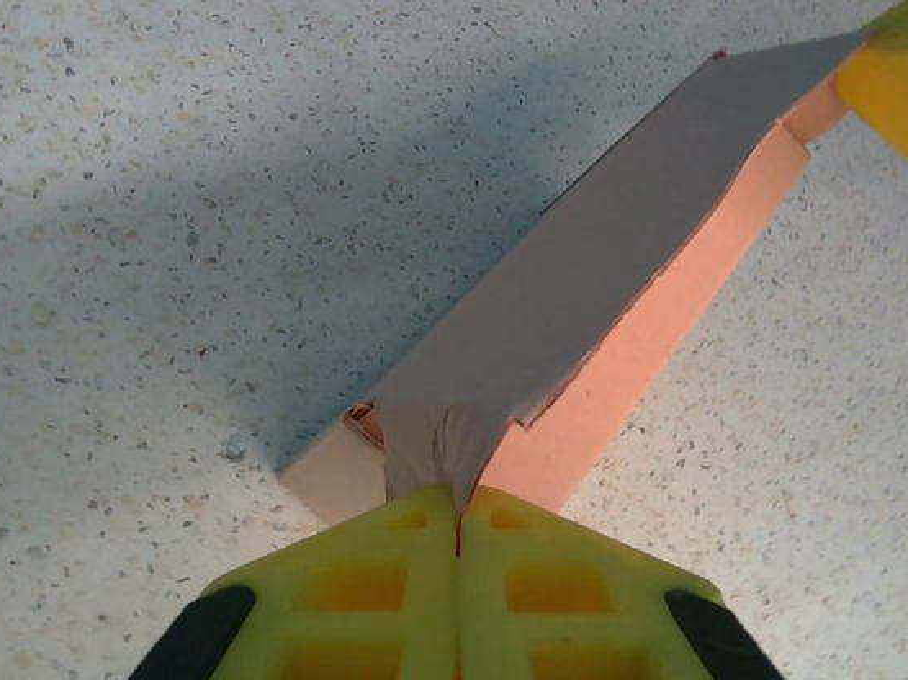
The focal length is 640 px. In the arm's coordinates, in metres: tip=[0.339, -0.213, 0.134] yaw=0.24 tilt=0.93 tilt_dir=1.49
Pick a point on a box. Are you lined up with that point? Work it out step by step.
Box: pixel (614, 263)
Where the gripper would land if lowered vertically: (309, 535)
Offset right in the picture ≈ 0.036 m
Offset up in the picture ≈ 0.050 m
Picture right, in the arm's axes = (cos(yaw), sin(yaw)) = (cos(0.24), sin(0.24)) = (0.971, 0.238)
Picture up, in the arm's axes = (-sin(yaw), cos(yaw)) = (-0.238, 0.971)
Move = offset right * picture right + offset up * picture up = 0.036 * (0.971, 0.238) + 0.050 * (-0.238, 0.971) = (0.023, 0.057) m
Target = tip + move = (0.339, -0.213) + (0.023, 0.057) = (0.362, -0.156) m
Distance to move = sqrt(0.023^2 + 0.057^2) = 0.061 m
Lined up (within 0.02 m)? 0.061 >= 0.02, so no
